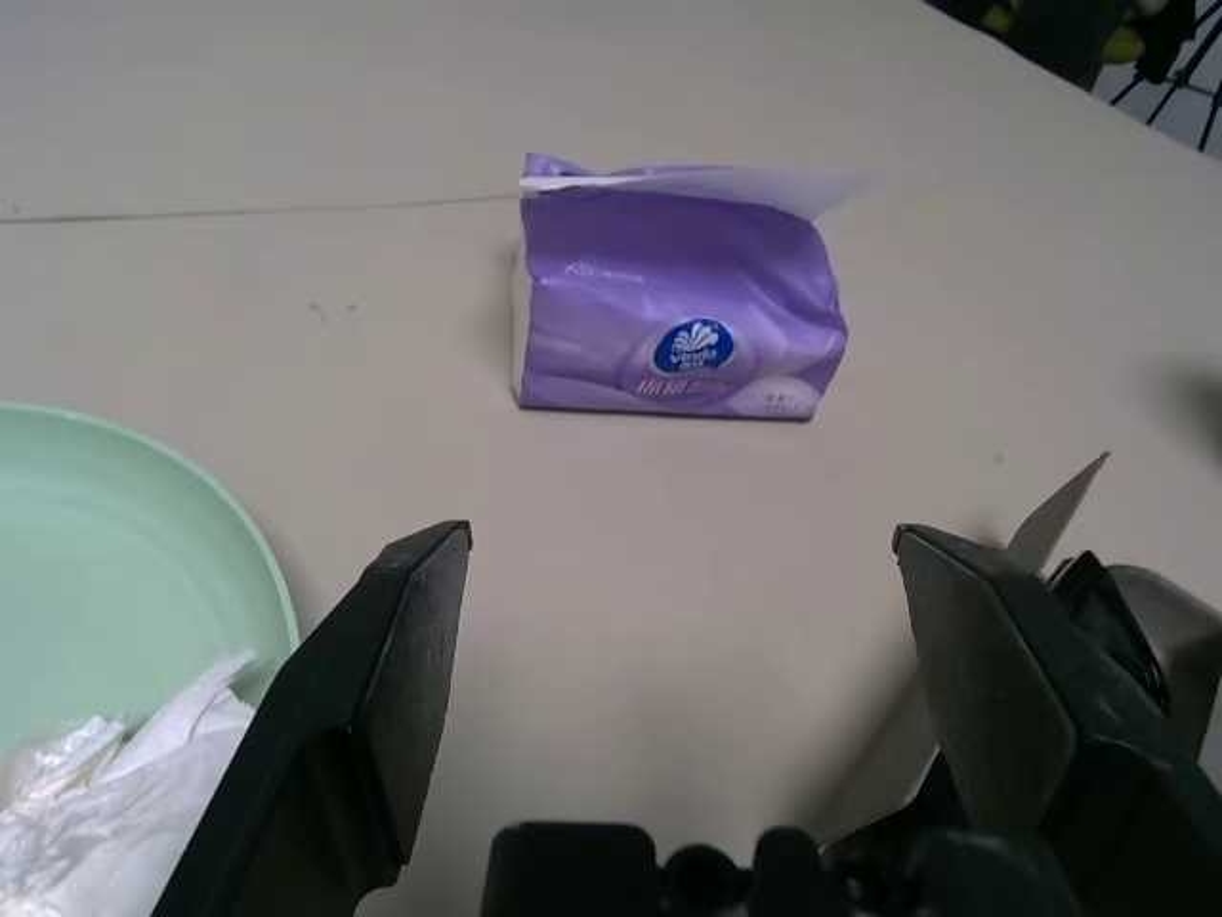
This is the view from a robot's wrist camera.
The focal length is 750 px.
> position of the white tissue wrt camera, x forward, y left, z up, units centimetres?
(12.9, 8.9, -6.1)
